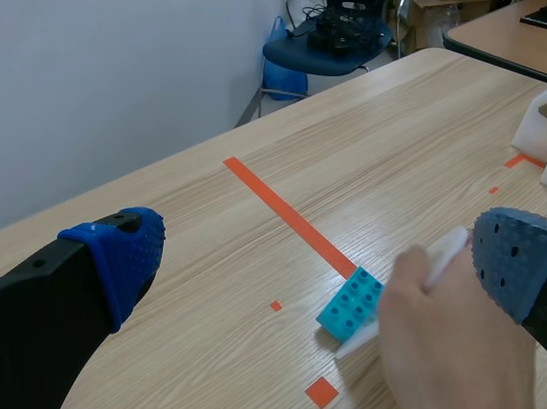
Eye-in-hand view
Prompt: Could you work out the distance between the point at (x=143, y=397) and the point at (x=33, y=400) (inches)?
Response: ~11.2 inches

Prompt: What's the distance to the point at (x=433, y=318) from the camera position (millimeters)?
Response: ~216 millimeters

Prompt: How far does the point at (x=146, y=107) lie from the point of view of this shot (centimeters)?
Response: ~110.9 centimeters

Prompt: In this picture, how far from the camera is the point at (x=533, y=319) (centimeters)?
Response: ~8.6 centimeters

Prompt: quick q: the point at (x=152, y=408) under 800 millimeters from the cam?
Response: yes

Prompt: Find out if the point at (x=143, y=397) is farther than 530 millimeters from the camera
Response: no

